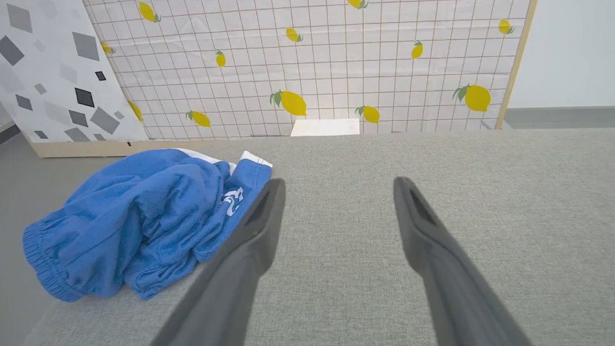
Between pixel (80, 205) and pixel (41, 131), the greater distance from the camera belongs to pixel (41, 131).
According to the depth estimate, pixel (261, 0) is 760 millimeters from the camera.
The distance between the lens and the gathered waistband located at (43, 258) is 233 millimeters.
